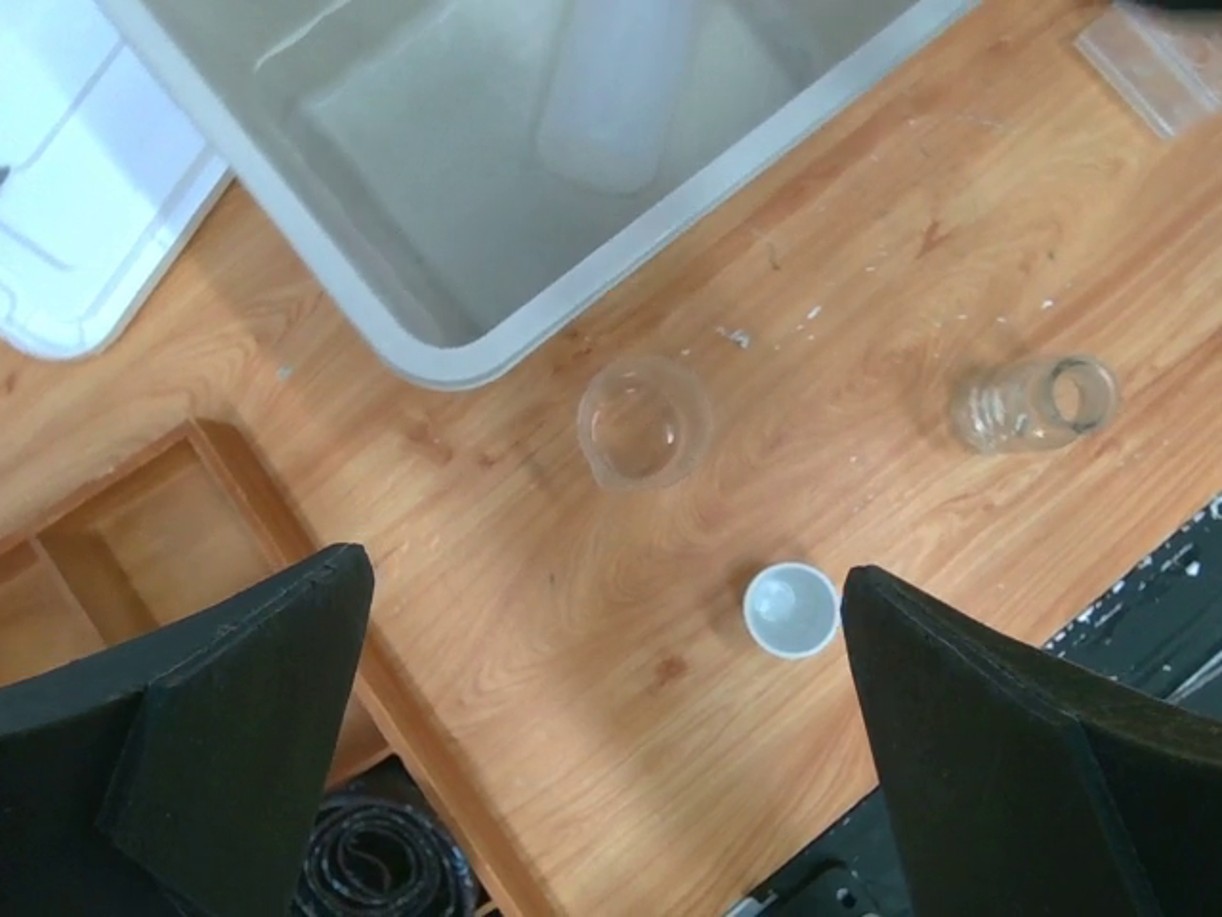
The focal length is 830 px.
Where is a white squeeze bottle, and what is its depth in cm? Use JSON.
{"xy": [617, 85], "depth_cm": 39.4}
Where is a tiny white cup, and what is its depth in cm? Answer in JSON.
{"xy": [791, 597], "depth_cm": 40.0}
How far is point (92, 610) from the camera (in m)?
0.37
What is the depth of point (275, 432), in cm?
41.5
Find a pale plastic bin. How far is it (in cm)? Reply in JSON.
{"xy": [363, 104], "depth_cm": 41.7}
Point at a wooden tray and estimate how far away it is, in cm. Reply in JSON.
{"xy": [172, 533], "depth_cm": 40.8}
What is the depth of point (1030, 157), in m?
0.44
